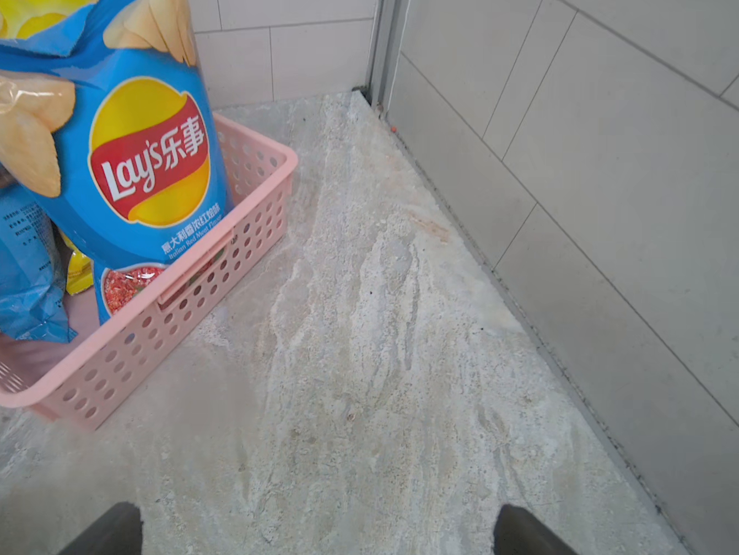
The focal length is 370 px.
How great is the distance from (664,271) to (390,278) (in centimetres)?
19.7

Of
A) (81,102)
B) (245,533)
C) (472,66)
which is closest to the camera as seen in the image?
(81,102)

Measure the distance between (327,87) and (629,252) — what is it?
1.382ft

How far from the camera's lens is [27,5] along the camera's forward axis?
24.1cm

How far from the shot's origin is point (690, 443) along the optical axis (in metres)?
0.293

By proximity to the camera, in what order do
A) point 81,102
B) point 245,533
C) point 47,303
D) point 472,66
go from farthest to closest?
point 472,66 → point 47,303 → point 245,533 → point 81,102

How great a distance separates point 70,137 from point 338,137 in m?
0.346

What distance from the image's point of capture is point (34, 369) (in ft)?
0.815

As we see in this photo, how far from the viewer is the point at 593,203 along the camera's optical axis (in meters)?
0.334

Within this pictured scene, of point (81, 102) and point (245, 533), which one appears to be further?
point (245, 533)

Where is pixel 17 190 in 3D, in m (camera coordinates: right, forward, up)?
(-0.240, 0.225, 0.056)

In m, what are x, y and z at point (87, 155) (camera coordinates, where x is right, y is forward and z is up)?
(-0.152, 0.184, 0.061)

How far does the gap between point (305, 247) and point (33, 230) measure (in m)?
0.217

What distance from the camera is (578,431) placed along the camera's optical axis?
29.4 cm

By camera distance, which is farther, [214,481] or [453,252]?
[453,252]

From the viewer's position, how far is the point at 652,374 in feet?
1.016

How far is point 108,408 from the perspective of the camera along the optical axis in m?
0.226

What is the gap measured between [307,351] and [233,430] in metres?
0.081

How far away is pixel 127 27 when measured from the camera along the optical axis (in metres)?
0.196

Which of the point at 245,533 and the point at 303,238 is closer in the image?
the point at 245,533

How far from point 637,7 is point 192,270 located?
1.102ft

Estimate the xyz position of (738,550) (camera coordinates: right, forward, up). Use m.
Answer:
(0.246, 0.274, -0.173)

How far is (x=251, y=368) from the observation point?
281 millimetres
